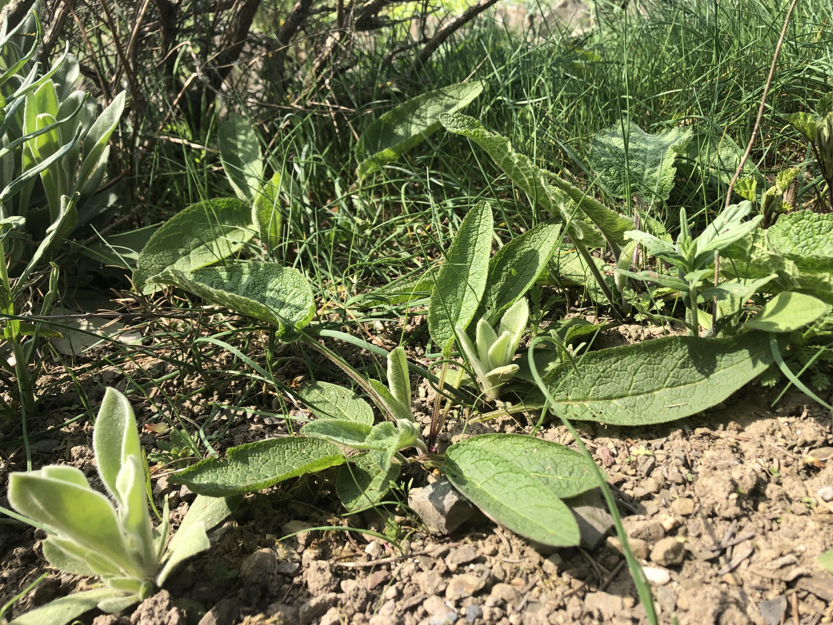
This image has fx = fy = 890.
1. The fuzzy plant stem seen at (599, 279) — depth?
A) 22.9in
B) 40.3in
A
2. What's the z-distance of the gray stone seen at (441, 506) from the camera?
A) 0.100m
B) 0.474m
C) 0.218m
B
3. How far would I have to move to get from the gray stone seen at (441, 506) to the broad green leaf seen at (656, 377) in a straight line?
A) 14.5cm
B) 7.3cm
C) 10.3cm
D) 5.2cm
A
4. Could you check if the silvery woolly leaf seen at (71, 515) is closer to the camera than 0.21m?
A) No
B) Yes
A
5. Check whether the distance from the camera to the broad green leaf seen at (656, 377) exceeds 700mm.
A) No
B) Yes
A
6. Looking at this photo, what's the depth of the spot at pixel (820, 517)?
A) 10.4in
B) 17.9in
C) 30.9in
B
